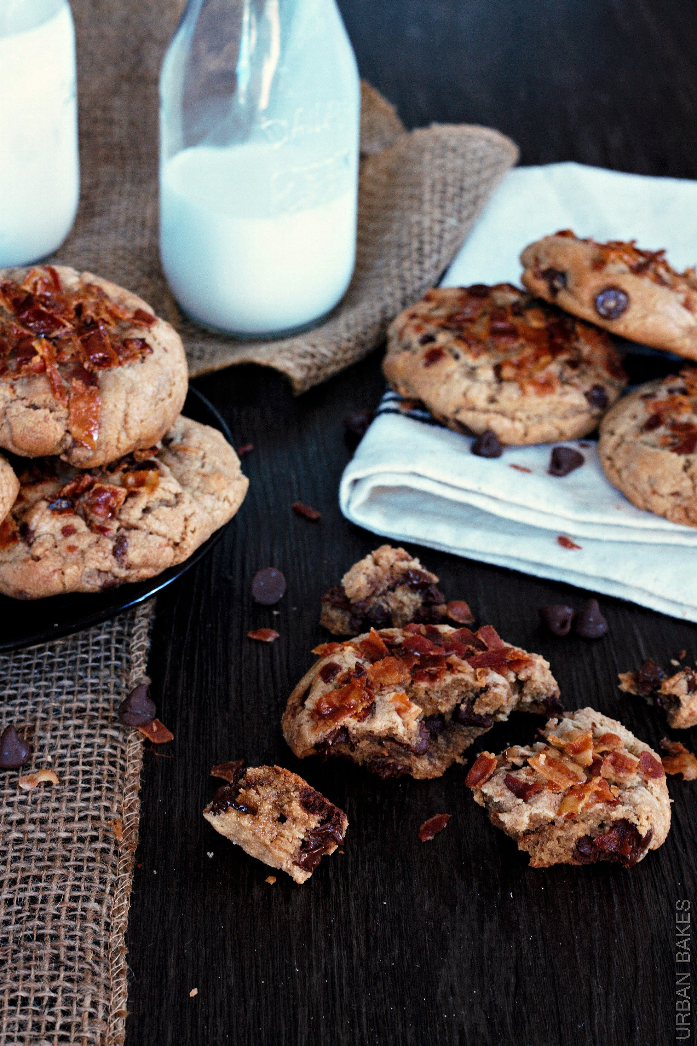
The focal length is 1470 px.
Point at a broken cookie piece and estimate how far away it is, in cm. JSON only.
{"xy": [412, 697], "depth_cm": 44.3}
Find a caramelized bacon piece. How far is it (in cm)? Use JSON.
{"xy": [346, 701], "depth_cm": 43.1}
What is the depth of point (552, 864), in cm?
42.1
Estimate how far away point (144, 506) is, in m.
0.451
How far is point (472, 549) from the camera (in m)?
0.513
